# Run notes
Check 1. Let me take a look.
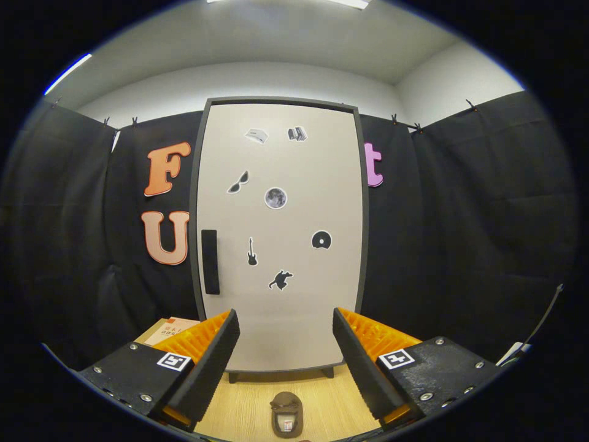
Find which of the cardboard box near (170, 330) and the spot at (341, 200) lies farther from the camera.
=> cardboard box near (170, 330)
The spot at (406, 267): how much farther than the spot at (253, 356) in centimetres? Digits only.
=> 62.0
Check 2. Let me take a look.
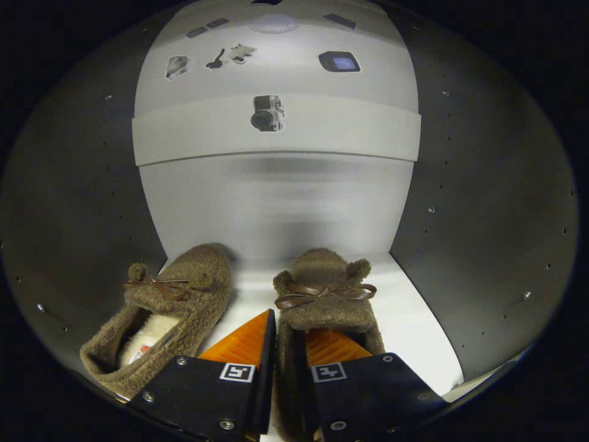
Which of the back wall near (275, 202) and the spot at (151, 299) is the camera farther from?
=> back wall near (275, 202)
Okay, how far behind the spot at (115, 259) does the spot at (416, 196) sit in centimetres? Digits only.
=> 7.4
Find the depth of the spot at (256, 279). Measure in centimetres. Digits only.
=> 23.3
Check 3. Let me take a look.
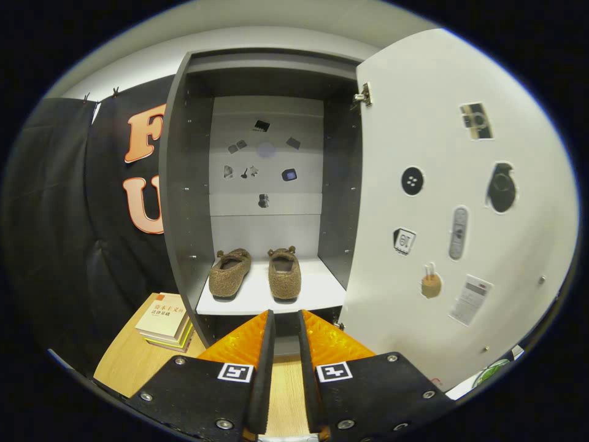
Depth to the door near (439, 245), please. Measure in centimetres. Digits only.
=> 17.7
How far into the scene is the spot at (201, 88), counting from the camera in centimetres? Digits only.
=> 31.3
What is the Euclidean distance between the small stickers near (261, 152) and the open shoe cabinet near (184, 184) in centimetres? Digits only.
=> 30.2
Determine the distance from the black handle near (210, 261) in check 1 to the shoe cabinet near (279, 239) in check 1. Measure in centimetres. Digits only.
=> 14.3
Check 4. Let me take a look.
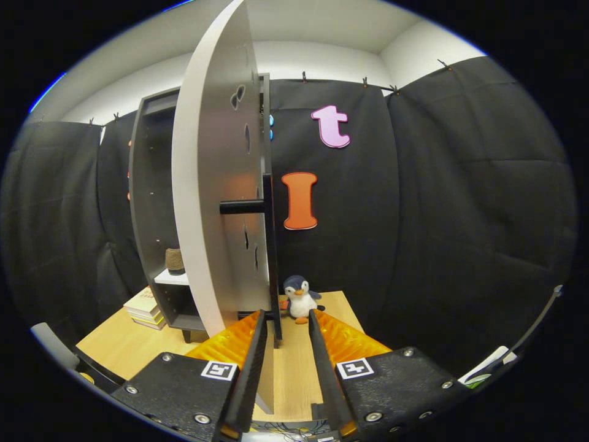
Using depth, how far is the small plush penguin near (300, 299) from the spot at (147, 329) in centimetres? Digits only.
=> 64.9
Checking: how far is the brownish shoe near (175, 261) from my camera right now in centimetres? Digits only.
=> 46.9
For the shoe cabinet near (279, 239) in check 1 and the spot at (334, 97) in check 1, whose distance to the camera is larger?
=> spot at (334, 97) in check 1
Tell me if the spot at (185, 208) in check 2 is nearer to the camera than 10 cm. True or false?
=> False.
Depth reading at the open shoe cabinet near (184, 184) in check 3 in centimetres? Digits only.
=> 31.8
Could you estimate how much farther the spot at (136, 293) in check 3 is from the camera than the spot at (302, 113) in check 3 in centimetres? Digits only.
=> 20.0
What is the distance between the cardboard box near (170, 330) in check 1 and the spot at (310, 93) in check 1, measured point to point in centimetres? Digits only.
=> 166.3
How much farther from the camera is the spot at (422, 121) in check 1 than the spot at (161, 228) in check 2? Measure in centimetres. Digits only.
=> 70.9
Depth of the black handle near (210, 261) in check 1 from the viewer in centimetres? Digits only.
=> 34.6
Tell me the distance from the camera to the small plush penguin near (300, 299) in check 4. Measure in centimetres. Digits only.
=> 70.5
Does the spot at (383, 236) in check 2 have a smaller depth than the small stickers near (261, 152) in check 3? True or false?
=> True.
